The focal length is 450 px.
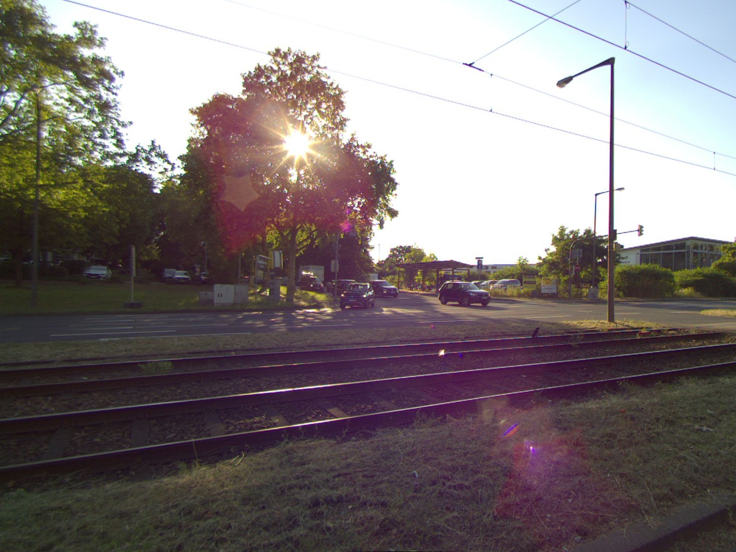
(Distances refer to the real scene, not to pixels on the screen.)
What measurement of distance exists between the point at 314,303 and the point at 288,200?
39.9 ft

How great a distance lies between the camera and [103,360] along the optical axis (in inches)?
338

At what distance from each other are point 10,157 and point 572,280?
45.6 metres

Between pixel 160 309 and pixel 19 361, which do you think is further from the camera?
pixel 160 309

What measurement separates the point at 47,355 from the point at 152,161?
76.6ft

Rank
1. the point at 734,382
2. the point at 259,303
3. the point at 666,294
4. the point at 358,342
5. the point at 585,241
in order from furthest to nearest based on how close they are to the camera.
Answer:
the point at 666,294 → the point at 585,241 → the point at 259,303 → the point at 358,342 → the point at 734,382

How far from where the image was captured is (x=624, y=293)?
45.6 metres

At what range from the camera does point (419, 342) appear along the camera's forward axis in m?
10.8

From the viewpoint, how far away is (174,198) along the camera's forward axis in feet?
153

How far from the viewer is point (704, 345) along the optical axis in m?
10.5

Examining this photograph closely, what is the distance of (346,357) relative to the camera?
9505 mm

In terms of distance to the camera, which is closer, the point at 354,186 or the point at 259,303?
the point at 259,303

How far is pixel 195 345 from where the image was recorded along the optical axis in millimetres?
9739

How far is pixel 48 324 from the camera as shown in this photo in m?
15.8

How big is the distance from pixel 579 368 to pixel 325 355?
5029mm

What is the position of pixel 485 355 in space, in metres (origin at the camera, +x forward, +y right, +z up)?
(9.54, 2.53, -1.64)

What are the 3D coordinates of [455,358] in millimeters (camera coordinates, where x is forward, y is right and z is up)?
(8940, 1762, -1584)

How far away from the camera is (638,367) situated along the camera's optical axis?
823 cm

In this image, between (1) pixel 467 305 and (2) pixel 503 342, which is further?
(1) pixel 467 305

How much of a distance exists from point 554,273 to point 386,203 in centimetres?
1801

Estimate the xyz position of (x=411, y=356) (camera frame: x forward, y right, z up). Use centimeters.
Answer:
(902, 88, -155)

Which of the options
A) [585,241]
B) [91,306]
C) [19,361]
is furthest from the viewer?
[585,241]

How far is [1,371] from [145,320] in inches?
390
